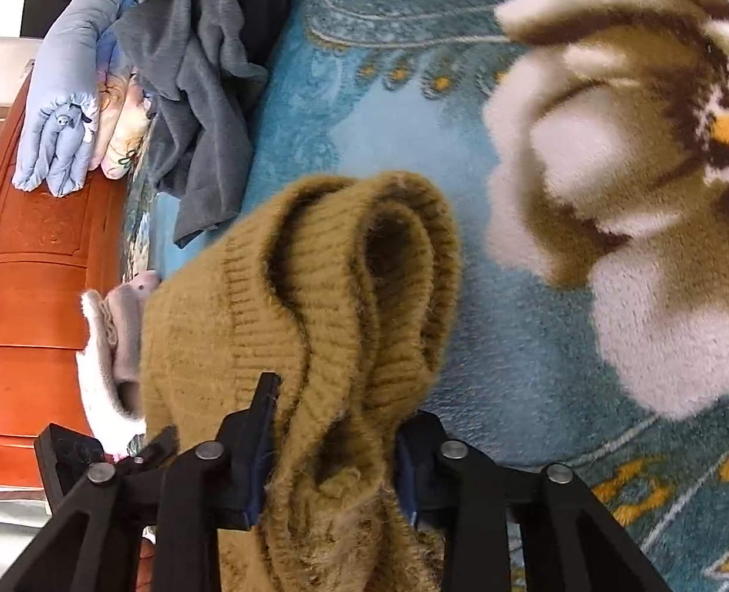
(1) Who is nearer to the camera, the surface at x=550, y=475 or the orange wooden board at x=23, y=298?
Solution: surface at x=550, y=475
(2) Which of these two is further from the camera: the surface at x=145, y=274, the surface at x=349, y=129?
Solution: surface at x=145, y=274
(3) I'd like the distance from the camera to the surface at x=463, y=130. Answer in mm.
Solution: 119
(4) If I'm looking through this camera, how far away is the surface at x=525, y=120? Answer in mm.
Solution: 100
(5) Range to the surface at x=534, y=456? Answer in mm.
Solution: 94
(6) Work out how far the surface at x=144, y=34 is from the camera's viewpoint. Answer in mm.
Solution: 185
